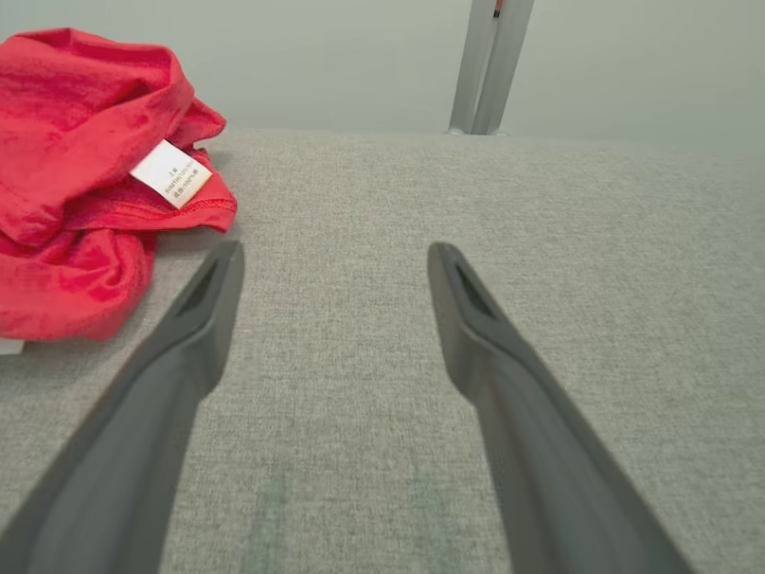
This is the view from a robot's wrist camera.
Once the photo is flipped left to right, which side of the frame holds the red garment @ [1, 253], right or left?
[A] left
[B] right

B

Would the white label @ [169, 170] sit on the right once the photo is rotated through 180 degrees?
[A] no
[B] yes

B

